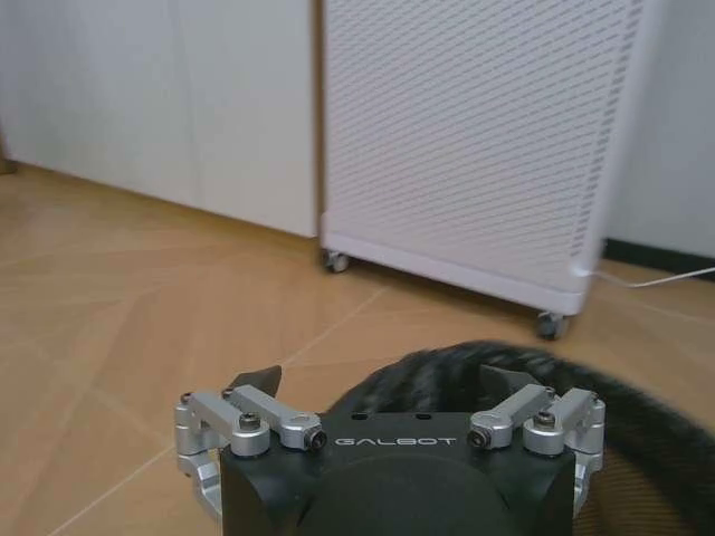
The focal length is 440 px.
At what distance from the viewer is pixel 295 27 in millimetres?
861

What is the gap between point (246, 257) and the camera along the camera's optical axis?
43.43 inches

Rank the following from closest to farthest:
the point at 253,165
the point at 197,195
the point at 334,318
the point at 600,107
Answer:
the point at 600,107 < the point at 334,318 < the point at 253,165 < the point at 197,195

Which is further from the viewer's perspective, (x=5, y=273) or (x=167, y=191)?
(x=167, y=191)

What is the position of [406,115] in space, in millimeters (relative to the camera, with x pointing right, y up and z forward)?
(87, 295, 807)

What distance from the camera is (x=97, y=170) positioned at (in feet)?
4.681

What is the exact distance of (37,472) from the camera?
1.676 feet

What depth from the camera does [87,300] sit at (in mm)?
884

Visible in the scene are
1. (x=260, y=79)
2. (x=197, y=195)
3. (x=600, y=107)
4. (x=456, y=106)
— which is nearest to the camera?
(x=600, y=107)

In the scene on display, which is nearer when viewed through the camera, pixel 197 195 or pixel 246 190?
pixel 246 190

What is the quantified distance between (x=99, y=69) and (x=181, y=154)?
0.370m

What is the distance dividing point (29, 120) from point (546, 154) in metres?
1.741

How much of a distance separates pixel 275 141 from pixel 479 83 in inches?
18.52

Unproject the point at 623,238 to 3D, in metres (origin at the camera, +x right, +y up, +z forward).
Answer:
(0.679, 0.096, 1.119)

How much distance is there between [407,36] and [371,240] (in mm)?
393

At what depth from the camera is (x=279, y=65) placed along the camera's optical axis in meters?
0.911

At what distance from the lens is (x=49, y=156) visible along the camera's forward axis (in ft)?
5.162

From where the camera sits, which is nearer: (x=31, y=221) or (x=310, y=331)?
(x=310, y=331)

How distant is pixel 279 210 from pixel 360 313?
35.2 centimetres

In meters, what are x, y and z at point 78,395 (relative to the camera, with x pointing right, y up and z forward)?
(-0.404, -0.174, 0.631)

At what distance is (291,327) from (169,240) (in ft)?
1.886

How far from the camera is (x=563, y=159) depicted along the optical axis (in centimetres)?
68.7

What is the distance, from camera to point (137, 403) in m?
0.620
